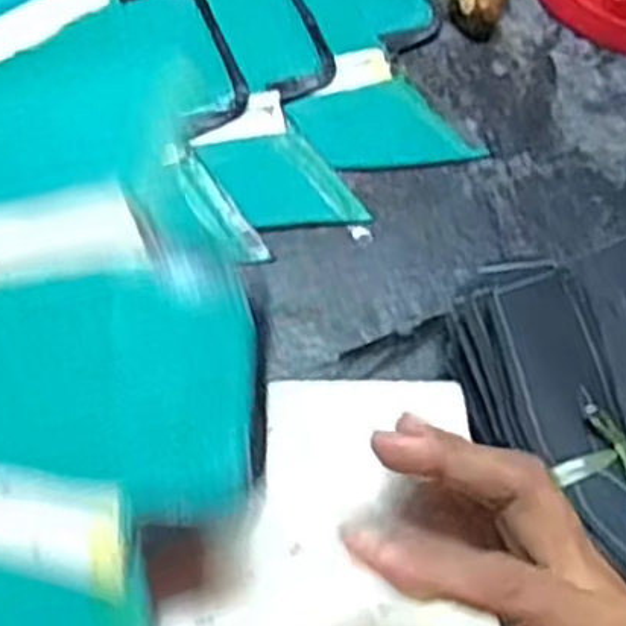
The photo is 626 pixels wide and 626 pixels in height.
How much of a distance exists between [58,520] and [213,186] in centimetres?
18.6

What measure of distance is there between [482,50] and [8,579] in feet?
1.142

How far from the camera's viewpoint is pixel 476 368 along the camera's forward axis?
0.399m

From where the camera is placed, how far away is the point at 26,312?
1.063 feet

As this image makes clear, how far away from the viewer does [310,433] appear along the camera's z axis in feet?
1.272

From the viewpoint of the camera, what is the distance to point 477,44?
0.515 meters

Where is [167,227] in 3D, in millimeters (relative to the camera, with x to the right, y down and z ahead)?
(-49, -29, 333)

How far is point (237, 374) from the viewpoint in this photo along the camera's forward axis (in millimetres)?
327

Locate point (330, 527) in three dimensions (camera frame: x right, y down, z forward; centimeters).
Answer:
(0.5, 7.6, 37.1)

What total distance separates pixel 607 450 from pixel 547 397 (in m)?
0.027

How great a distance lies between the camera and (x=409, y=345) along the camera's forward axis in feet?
1.414

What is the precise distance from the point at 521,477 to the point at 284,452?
0.298ft

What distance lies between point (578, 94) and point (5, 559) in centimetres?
35.6

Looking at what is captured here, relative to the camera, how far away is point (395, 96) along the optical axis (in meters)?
0.486

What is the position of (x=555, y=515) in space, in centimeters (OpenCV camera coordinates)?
(7.6, 6.3, 33.3)

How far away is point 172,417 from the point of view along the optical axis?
32.2 cm

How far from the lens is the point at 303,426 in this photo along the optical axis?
15.29 inches
